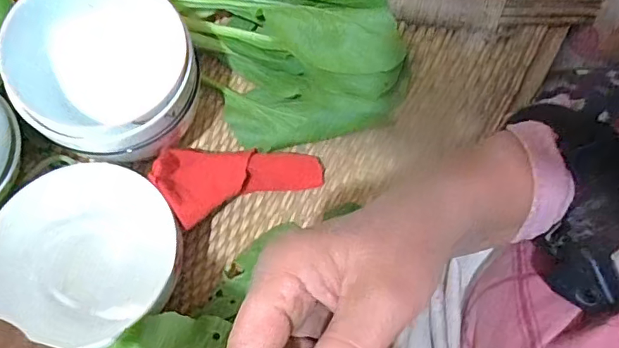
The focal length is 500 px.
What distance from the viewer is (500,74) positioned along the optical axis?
400 mm

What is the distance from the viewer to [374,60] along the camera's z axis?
405mm

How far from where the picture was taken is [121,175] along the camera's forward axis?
366 mm

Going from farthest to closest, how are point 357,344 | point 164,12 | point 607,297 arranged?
point 164,12, point 607,297, point 357,344

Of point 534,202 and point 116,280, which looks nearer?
point 534,202

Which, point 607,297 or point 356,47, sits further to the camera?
point 356,47

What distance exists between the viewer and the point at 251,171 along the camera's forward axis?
1.253ft

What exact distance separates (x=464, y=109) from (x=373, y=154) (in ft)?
0.26

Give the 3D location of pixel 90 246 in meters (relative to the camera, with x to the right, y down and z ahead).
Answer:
(-0.160, 0.053, 0.367)

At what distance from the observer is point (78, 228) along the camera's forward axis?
363 millimetres

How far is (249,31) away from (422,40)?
0.15m

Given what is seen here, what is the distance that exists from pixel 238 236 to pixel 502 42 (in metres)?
0.26

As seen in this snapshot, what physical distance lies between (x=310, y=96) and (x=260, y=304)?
0.874 ft

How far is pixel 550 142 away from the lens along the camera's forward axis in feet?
0.82

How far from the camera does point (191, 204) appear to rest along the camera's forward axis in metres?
0.35

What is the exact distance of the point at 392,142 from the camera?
1.319 feet

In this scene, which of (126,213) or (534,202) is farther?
(126,213)

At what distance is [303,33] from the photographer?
0.40 metres

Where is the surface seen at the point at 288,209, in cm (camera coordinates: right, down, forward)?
(-1.7, 2.8, 40.3)

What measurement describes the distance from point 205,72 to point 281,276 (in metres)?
0.32

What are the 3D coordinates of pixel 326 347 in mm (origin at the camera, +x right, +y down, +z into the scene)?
(6, 63, 183)

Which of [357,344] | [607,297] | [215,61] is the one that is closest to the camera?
[357,344]

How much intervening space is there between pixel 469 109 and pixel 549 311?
0.18 m
